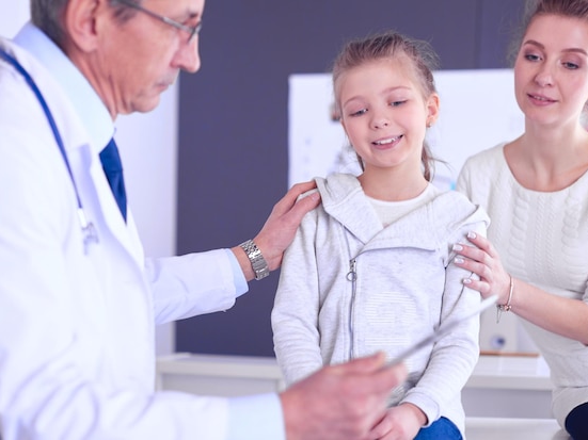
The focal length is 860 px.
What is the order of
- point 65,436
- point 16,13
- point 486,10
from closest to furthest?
point 65,436
point 16,13
point 486,10

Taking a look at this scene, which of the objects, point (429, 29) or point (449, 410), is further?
point (429, 29)

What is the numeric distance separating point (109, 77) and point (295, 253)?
593 millimetres

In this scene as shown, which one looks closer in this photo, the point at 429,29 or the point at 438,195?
the point at 438,195

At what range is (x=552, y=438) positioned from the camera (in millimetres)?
1917

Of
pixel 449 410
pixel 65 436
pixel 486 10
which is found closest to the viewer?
pixel 65 436

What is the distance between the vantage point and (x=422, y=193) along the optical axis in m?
1.71

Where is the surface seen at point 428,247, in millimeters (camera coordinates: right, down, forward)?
(253, 52, 1606)

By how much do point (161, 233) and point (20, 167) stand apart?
397 cm

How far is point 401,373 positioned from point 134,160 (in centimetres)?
373

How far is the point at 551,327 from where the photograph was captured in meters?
1.80

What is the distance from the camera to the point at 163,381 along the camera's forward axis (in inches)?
135

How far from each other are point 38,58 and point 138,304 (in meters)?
0.37

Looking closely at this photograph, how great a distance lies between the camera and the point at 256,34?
4.92 meters

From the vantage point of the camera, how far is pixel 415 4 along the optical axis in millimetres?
4634

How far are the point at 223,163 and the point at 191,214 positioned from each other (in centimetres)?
37

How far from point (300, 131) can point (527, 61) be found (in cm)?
286

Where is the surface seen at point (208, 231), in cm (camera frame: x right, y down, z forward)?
(-50, 7, 505)

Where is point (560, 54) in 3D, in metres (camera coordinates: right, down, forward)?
(0.60, -0.37, 1.91)

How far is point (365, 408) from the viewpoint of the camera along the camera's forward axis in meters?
0.98

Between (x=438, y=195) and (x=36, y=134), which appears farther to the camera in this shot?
(x=438, y=195)

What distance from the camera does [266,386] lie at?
3333 millimetres

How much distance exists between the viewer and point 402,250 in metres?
1.62
